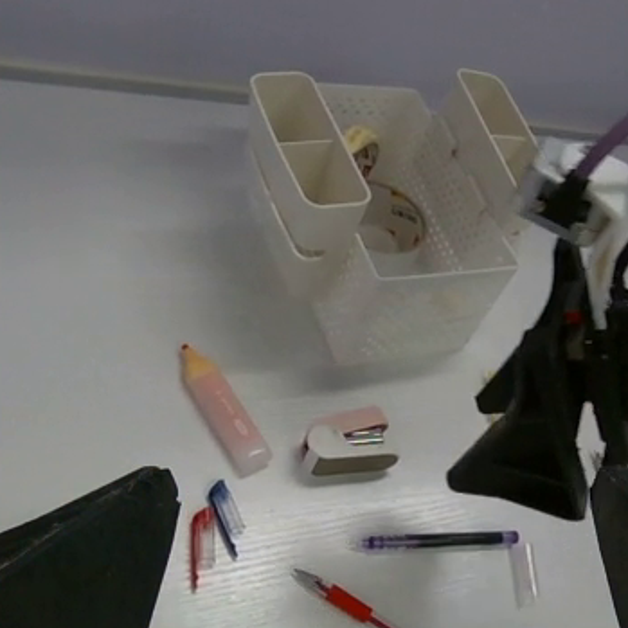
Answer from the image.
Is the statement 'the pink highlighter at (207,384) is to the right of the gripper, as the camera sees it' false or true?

false

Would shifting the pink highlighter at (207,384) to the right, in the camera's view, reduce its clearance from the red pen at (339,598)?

yes

